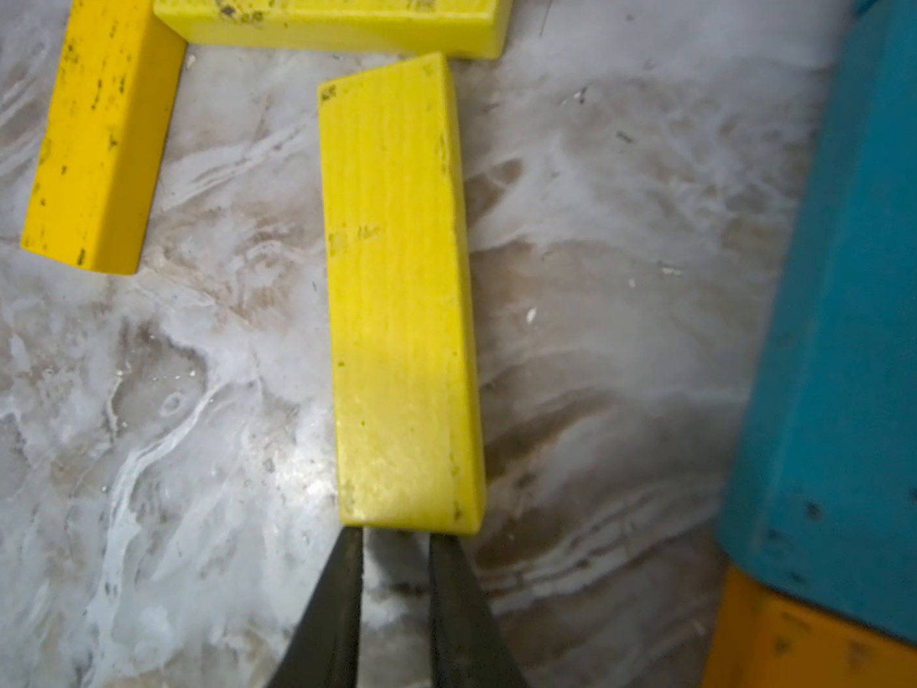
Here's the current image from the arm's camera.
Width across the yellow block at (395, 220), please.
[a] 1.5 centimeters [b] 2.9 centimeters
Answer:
[b]
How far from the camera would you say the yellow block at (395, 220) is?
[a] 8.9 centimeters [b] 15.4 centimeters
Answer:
[a]
